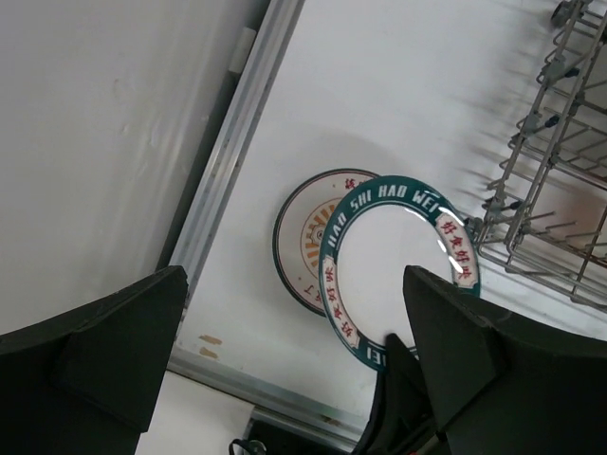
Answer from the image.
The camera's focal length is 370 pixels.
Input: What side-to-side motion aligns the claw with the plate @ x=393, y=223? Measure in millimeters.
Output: 97 mm to the right.
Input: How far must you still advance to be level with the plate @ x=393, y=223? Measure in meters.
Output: 0.171 m.
